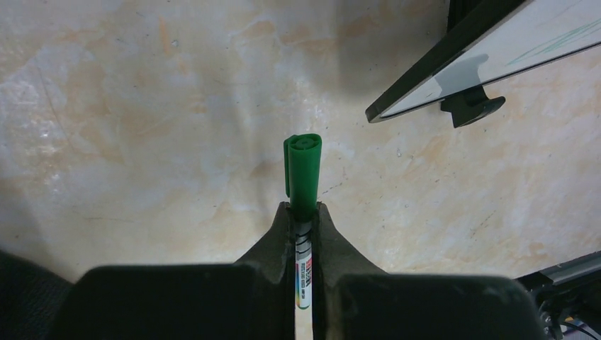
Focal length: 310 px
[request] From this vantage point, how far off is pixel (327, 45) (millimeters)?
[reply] around 150 millimeters
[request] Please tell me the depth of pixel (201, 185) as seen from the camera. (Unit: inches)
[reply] around 6.3 inches
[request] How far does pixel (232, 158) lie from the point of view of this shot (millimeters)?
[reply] around 160 millimeters
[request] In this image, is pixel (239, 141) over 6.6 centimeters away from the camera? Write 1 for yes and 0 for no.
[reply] 1
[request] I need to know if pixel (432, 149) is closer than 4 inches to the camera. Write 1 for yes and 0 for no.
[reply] 0
